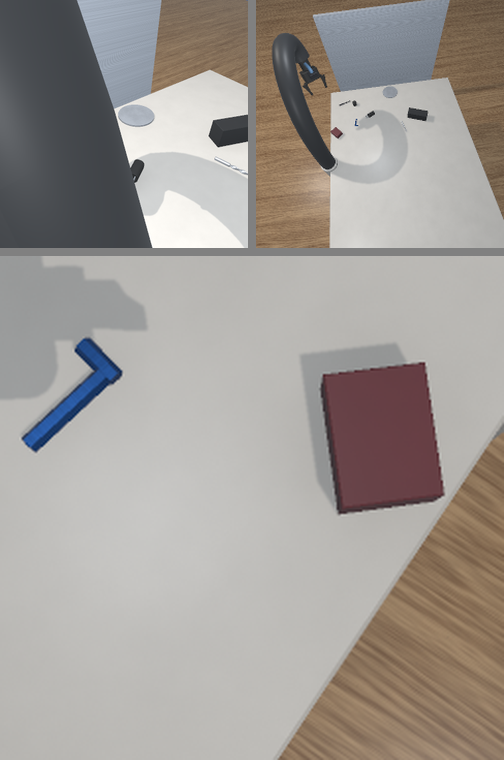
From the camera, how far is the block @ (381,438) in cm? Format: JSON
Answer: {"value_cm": 37.1}
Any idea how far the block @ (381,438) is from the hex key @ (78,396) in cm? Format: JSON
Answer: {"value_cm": 12.7}
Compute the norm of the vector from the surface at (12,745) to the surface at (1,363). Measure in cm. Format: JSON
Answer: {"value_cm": 15.9}
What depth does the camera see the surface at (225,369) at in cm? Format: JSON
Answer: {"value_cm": 40.3}
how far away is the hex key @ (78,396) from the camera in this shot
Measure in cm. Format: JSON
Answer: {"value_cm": 39.6}
